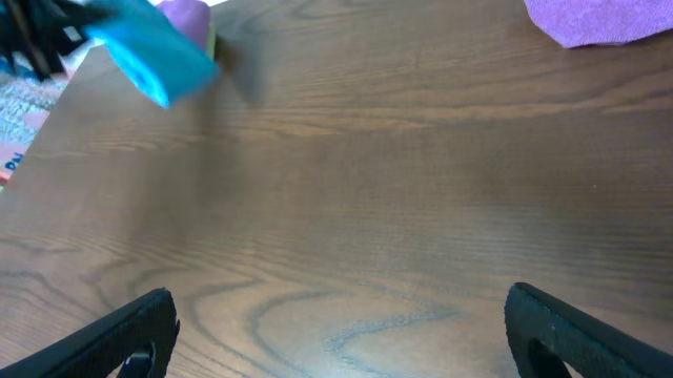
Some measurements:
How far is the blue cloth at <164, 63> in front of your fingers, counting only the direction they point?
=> 35.0 cm
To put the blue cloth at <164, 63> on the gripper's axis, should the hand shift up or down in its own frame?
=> up
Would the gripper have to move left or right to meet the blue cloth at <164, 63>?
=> left
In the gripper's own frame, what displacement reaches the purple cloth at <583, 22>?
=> 22.1 cm to the right, 8.0 cm up and 26.6 cm forward
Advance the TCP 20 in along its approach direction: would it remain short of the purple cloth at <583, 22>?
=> no
